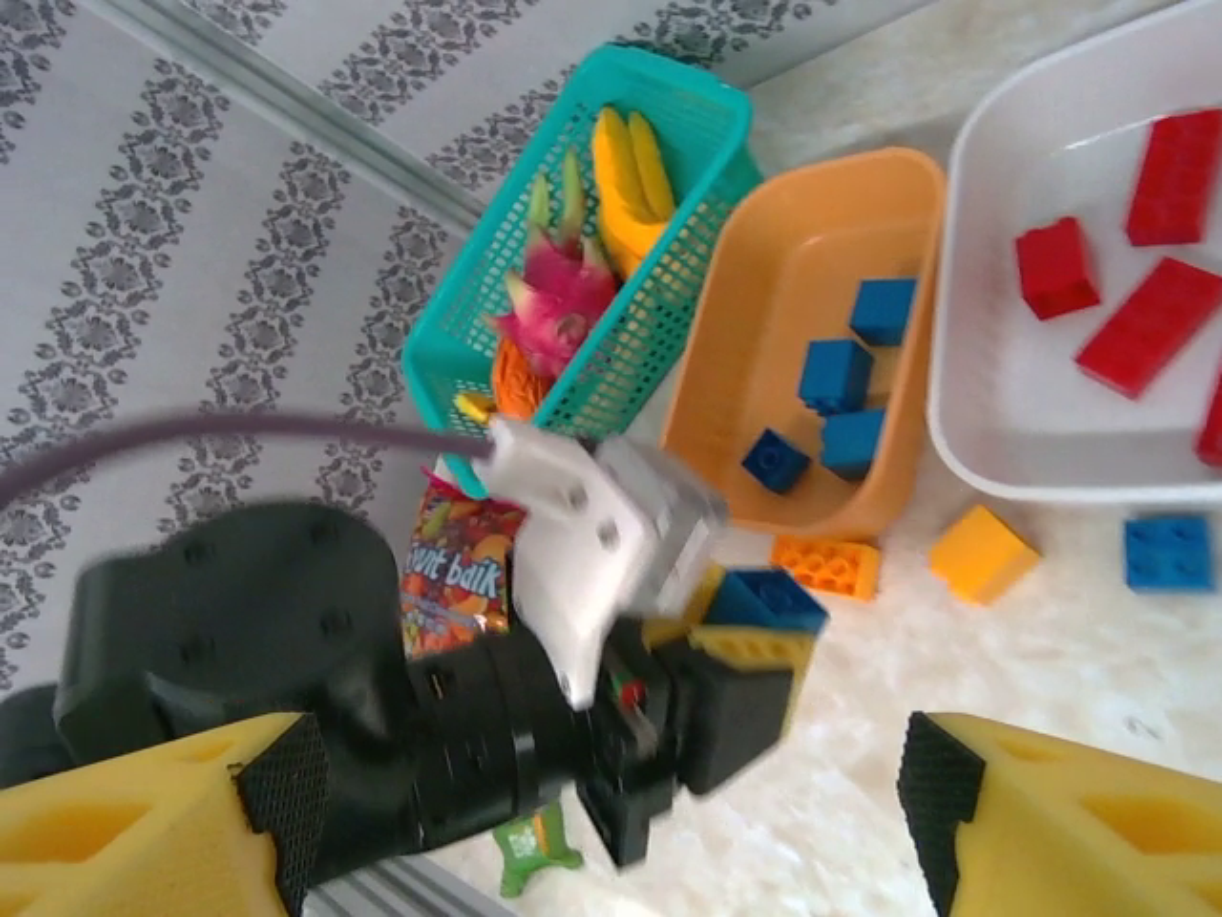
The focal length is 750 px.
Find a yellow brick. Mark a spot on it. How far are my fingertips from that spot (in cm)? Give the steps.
Where the fingertips would meet: pixel (616, 750), depth ≈ 9.3 cm
Yellow brick: pixel (978, 558), depth ≈ 37.6 cm
Forward = object depth - fingertip depth = 37.6 - 9.3 = 28.3 cm
Right of the fingertips ≈ 18.4 cm
Down from the fingertips ≈ 1.1 cm
Distance = sqrt(forward^2 + right^2 + down^2) = sqrt(28.3^2 + 18.4^2 + 1.1^2) = 33.8 cm
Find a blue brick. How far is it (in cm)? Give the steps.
Position in the image: (1169, 553)
Edges: (1170, 516), (1170, 591)
Span in pixels = 591 - 516 = 75 px
Real span ≈ 3.3 cm
Distance from the camera = focal length * real span / span in pixels = 750 * 3.3 / 75 = 33.0 cm
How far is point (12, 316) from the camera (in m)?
0.629
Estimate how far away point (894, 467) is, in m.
0.405
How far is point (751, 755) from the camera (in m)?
0.266
